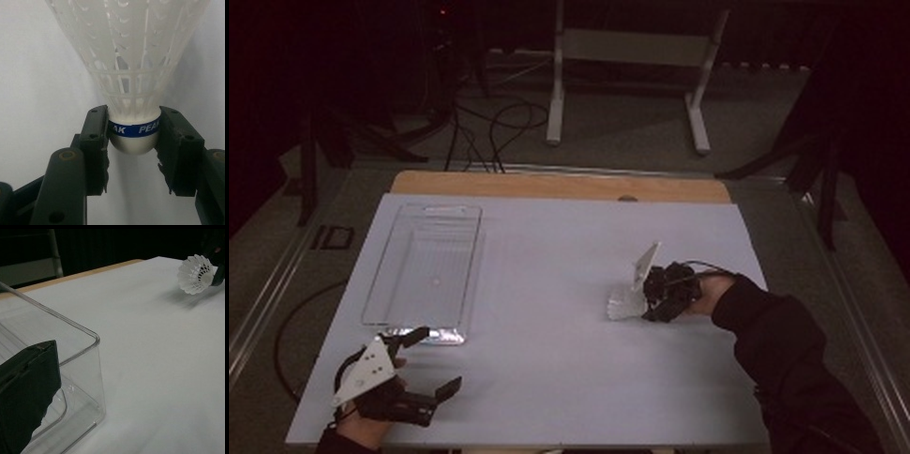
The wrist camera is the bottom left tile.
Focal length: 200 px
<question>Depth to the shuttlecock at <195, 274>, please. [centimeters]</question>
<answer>Approx. 35.4 centimeters.</answer>
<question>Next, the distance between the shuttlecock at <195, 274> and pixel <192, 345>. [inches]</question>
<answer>Approx. 6.6 inches.</answer>
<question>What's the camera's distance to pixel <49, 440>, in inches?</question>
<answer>Approx. 5.3 inches.</answer>
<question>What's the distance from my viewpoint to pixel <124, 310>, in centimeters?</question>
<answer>Approx. 35.1 centimeters.</answer>
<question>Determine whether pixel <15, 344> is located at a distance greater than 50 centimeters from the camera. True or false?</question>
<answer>False.</answer>
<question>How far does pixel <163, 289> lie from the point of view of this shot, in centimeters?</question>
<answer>Approx. 42.6 centimeters.</answer>
